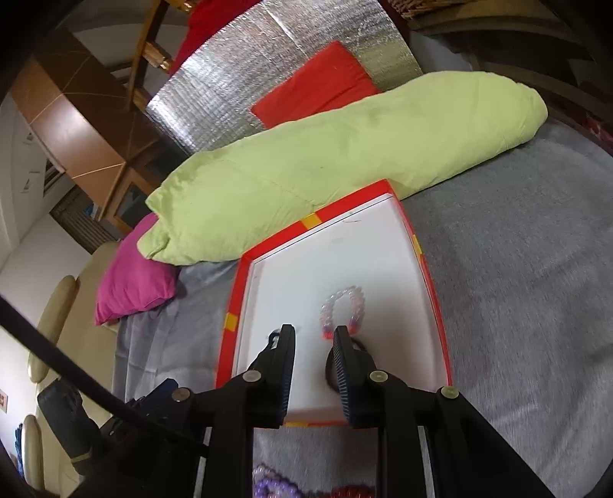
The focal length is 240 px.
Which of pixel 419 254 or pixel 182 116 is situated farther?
pixel 182 116

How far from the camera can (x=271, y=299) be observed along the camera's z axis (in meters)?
0.328

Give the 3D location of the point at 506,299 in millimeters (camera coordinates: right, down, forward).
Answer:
(170, 25, 150)

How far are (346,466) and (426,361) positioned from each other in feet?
0.377

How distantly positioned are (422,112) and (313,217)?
0.715ft

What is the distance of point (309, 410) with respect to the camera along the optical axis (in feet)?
0.652

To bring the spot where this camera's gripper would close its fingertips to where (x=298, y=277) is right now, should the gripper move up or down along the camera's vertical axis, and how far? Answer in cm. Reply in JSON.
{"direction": "up", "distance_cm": 2.7}

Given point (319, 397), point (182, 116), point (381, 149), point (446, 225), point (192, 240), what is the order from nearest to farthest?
1. point (319, 397)
2. point (446, 225)
3. point (381, 149)
4. point (192, 240)
5. point (182, 116)

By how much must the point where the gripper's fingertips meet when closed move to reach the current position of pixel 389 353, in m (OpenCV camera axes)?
(0.067, 0.036, 0.059)

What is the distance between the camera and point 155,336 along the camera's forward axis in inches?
22.39

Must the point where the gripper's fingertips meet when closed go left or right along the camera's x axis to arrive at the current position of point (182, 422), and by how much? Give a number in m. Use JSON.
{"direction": "left", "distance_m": 0.041}

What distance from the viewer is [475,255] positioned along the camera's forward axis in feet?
0.628

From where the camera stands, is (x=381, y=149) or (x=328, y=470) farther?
(x=381, y=149)

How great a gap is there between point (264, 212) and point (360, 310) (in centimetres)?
21.7

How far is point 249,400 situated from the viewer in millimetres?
72

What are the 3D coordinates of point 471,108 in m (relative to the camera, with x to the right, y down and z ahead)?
(0.204, -0.206, 0.193)

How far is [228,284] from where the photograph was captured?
447mm

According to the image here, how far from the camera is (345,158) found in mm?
287

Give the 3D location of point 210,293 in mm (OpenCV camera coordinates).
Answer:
(-222, 51, 489)

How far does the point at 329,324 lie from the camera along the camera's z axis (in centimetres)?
24.2

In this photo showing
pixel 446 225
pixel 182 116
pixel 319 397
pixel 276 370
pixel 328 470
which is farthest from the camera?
pixel 182 116

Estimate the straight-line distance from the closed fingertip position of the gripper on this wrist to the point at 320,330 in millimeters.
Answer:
121

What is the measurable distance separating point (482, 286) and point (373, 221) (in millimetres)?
159

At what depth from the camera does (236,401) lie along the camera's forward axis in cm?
6.6

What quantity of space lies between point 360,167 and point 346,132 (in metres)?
0.057

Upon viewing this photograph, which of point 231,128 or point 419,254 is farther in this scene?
point 231,128

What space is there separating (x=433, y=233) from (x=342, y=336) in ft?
0.622
